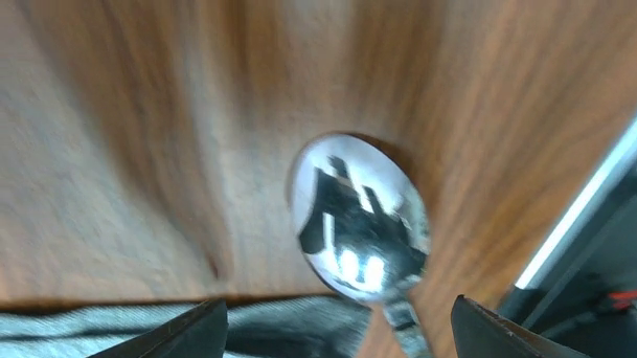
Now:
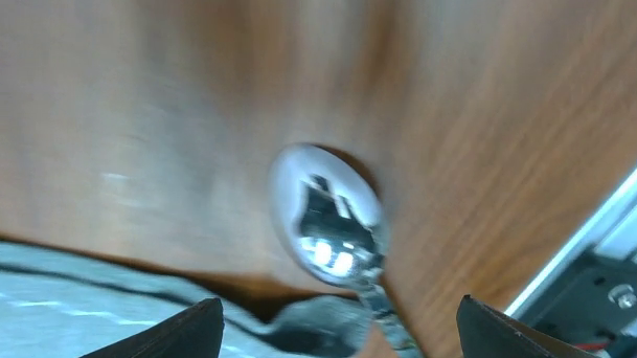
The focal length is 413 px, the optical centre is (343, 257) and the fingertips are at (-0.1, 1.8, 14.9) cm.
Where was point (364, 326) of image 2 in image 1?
[359, 331]
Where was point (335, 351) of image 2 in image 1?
out of view
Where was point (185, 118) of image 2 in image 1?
out of view
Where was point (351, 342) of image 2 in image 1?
[343, 351]
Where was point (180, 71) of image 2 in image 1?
out of view
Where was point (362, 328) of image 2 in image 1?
[356, 334]
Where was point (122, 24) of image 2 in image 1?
out of view
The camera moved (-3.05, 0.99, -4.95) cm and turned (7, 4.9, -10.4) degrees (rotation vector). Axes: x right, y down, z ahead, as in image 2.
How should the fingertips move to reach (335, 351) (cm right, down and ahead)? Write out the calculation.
Match in image 1: out of view, so can't triangulate
Depth: about 22.2 cm
Right of the camera = (x - centre x) * depth / focal length = (335 - 343) * 22.2 / 413 = -0.4 cm
Down from the camera = (y - centre y) * depth / focal length = (351 - 257) * 22.2 / 413 = 5.1 cm
Offset = (right, down, depth) - fingertips = (-0.4, 5.1, 22.2) - (-0.1, 1.8, 14.9) = (-0.3, 3.3, 7.3) cm
Between the fingers? no
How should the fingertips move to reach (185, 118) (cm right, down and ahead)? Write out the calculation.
Match in image 1: out of view, so can't triangulate
Depth: about 14.1 cm
Right of the camera = (x - centre x) * depth / focal length = (185 - 343) * 14.1 / 413 = -5.4 cm
Down from the camera = (y - centre y) * depth / focal length = (118 - 257) * 14.1 / 413 = -4.7 cm
Offset = (right, down, depth) - fingertips = (-5.4, -4.7, 14.1) - (-0.1, 1.8, 14.9) = (-5.3, -6.5, -0.8) cm
Between the fingers? no
